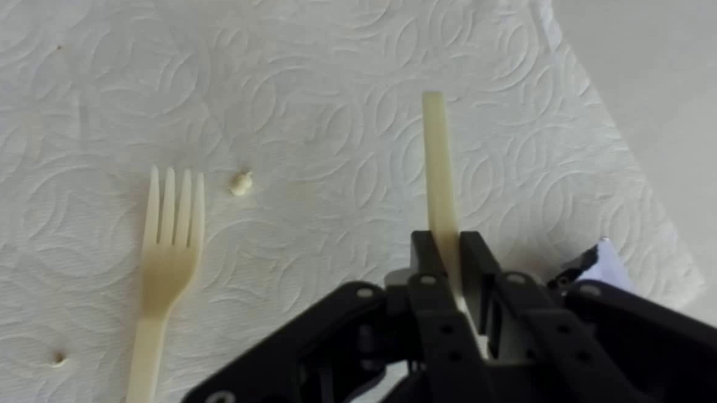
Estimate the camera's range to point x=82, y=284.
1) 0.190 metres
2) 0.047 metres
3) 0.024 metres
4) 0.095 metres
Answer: 1) 0.190 metres
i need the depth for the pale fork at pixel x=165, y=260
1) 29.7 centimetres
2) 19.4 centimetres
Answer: 2) 19.4 centimetres
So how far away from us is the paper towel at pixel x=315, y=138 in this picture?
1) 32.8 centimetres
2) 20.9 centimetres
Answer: 2) 20.9 centimetres
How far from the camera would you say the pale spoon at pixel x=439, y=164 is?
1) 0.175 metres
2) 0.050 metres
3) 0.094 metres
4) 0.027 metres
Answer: 1) 0.175 metres
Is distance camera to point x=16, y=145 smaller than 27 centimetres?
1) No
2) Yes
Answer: 2) Yes
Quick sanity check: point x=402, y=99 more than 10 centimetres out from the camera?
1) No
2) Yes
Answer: 2) Yes
